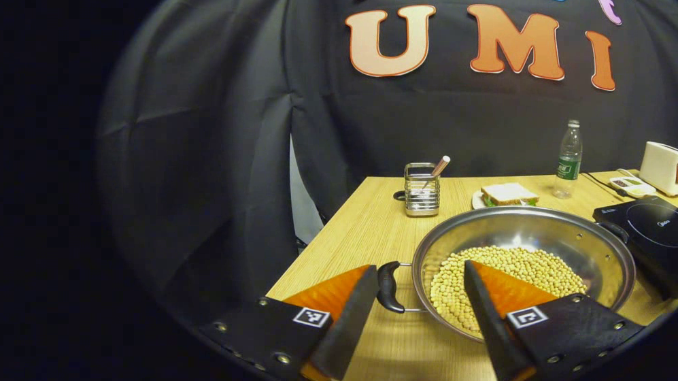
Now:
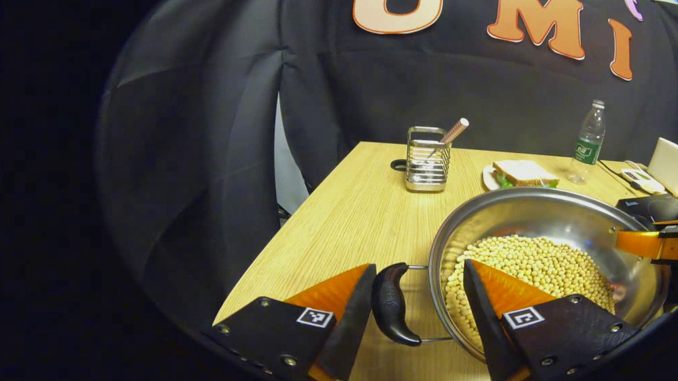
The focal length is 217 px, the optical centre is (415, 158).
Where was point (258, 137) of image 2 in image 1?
[275, 174]
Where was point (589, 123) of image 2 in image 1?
[568, 142]
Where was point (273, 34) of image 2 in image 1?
[281, 77]
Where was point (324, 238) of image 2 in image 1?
[341, 255]
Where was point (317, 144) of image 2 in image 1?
[329, 180]
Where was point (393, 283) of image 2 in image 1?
[389, 273]
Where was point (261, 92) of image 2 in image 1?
[275, 133]
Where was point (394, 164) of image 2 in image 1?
[396, 195]
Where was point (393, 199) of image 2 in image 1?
[395, 223]
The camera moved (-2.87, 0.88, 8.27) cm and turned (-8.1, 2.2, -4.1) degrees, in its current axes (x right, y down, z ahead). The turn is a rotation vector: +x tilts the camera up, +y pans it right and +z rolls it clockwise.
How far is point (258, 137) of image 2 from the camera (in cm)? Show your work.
Match in image 1: (275, 174)
Lens distortion: too large to triangulate
Depth by eye ~ 51.5 cm
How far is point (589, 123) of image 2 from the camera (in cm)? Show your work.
Match in image 1: (568, 142)
Lens distortion: too large to triangulate
Depth by eye ~ 38.4 cm
